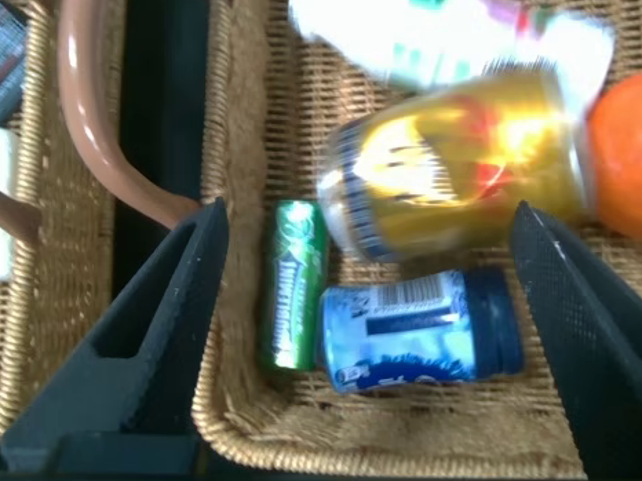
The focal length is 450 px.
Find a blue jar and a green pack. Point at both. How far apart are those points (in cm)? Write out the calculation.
Blue jar: at (418, 330), depth ~ 18.7 cm
Green pack: at (294, 283), depth ~ 22.3 cm
Difference across the image ~ 5.7 cm
Depth difference = 22.3 - 18.7 = 3.6 cm
Distance = sqrt(difference across the image**2 + depth difference**2) = sqrt(5.7**2 + 3.6**2) = 6.7 cm
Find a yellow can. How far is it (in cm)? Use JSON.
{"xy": [462, 161], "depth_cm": 16.6}
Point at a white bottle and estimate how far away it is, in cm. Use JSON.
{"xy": [449, 37], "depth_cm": 19.4}
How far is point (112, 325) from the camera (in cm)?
8.4
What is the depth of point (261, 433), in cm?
17.9
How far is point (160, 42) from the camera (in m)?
0.27
